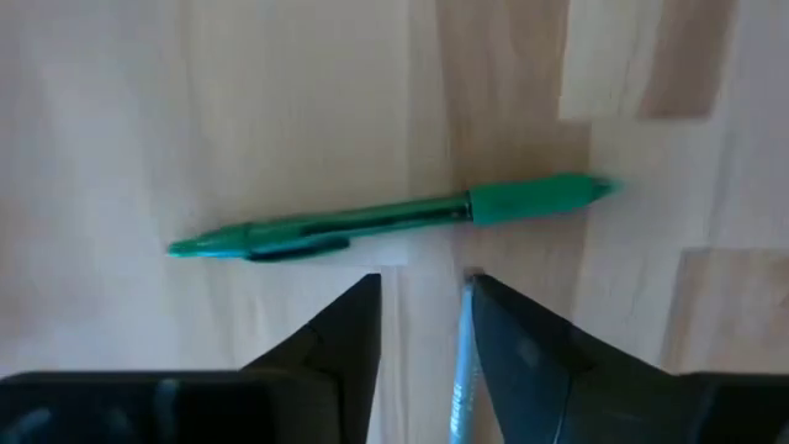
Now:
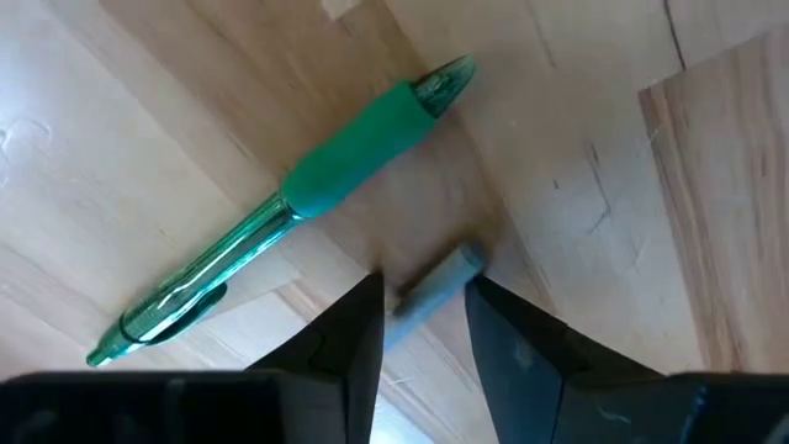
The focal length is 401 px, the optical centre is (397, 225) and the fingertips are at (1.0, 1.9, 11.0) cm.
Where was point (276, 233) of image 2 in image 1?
[418, 221]
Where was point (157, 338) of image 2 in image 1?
[263, 256]
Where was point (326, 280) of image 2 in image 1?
[422, 277]
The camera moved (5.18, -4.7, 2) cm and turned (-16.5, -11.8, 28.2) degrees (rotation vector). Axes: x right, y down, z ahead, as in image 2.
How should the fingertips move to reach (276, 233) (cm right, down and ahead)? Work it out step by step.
In image 1: (418, 221)
Lens distortion: small
Without the rotation = (418, 221) rotated by (16.5, 11.8, -28.2) degrees = (469, 73)
Parallax in x = 469 - 276 = 193 px
Pixels from centre = 469 - 397 = 72 px
Depth = (focal length · move right - pixels from centre · move ahead) / parallax = (401 · 5.18 - 72 · 2) / 193 = (2077.18 - 144) / 193 = 1933.18 / 193 = 10.0 cm
Right of the camera = (x - centre x) · depth / focal length = (276 - 397) · 10.0 / 401 = -3.0 cm
Down from the camera = (y - centre y) · depth / focal length = (233 - 225) · 10.0 / 401 = 0.2 cm
From the fingertips = (right, down, depth) - fingertips = (-3.0, 0.2, 10.0) - (1.0, 1.9, 11.0) = (-4.0, -1.7, -1.0) cm
Is that point where the fingertips would close? no
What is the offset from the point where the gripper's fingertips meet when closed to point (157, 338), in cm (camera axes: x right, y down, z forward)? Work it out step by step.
In image 1: (263, 256)
Lens distortion: small
Without the rotation = (263, 256) rotated by (16.5, 11.8, -28.2) degrees = (349, 183)
Parallax in x = 349 - 157 = 192 px
Pixels from centre = 349 - 397 = -48 px
Depth = (focal length · move right - pixels from centre · move ahead) / parallax = (401 · 5.18 - (-48) · 2) / 192 = (2077.18 - (-96)) / 192 = 2173.18 / 192 = 11.3 cm
Right of the camera = (x - centre x) · depth / focal length = (157 - 397) · 11.3 / 401 = -6.8 cm
Down from the camera = (y - centre y) · depth / focal length = (338 - 225) · 11.3 / 401 = 3.2 cm
From the fingertips = (right, down, depth) - fingertips = (-6.8, 3.2, 11.3) - (1.0, 1.9, 11.0) = (-7.8, 1.3, 0.3) cm
Is that point where the fingertips would close? no
